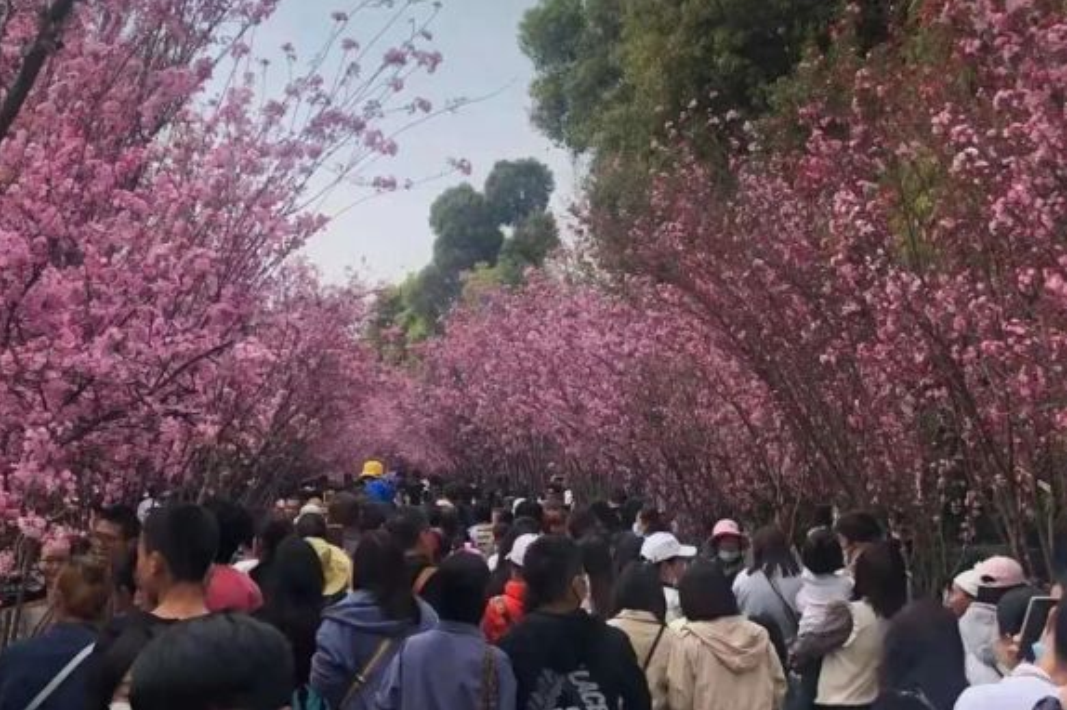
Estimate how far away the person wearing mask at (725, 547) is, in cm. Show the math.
Edge pixels: (712, 527), (745, 571)
Real span: about 33.0 cm
Span in pixels = sqrt((745 - 712)^2 + (571 - 527)^2) = 55 px
Focal length: about 1500 px
Depth = focal length * real span / span in pixels = 1500 * 33.0 / 55 = 900.0 cm
